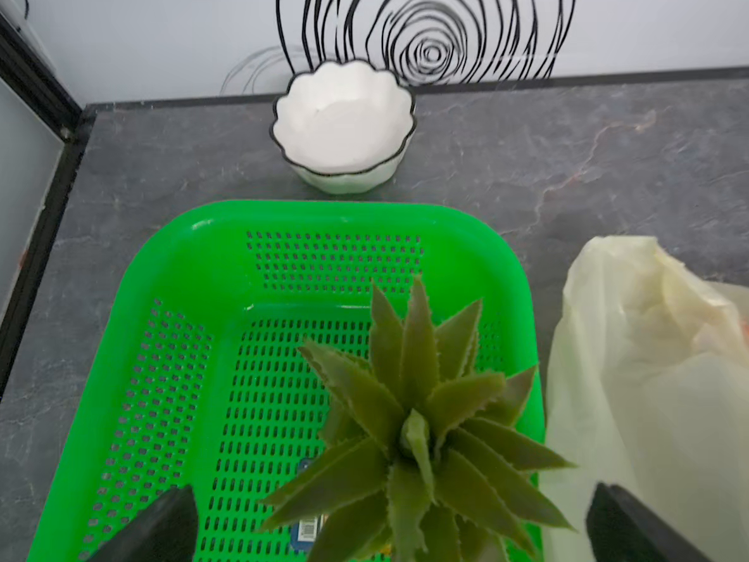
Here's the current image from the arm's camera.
How far is it, along the gripper's heading, from the fingertips to the green tray near x=193, y=249? Report lengths in cm. Digits only.
21
Say whether the arm needs to shift left or right to align with the green tray near x=193, y=249.
left
